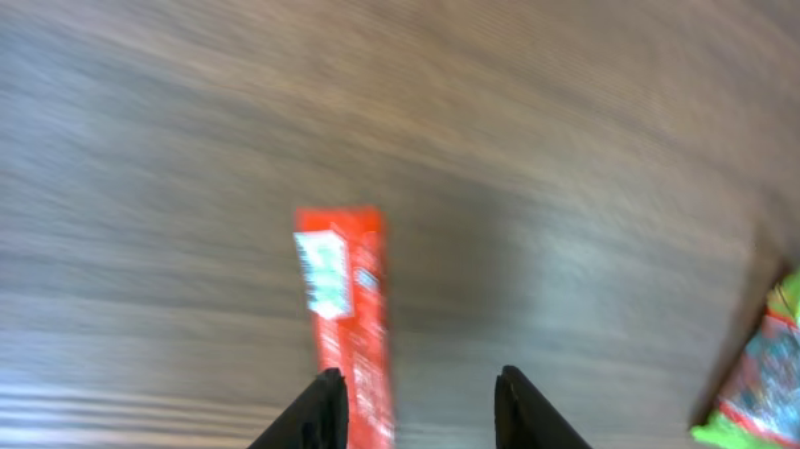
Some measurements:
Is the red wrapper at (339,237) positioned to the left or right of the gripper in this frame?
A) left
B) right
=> A)
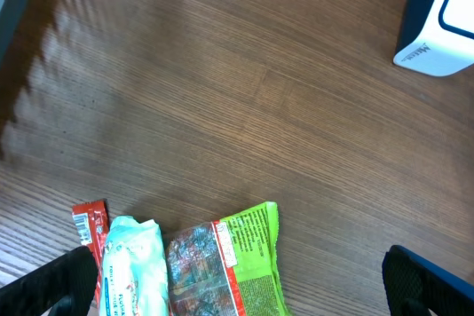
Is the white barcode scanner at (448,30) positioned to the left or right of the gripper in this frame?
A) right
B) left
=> A)
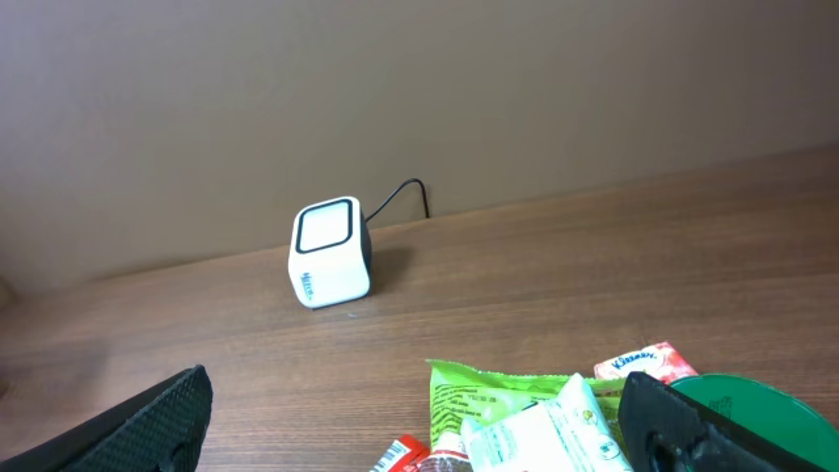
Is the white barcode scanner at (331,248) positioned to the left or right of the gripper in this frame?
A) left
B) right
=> A)
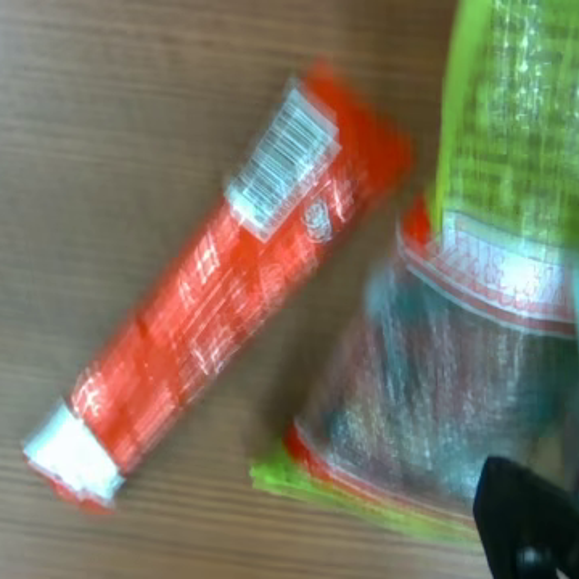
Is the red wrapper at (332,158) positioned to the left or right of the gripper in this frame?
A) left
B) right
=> B)
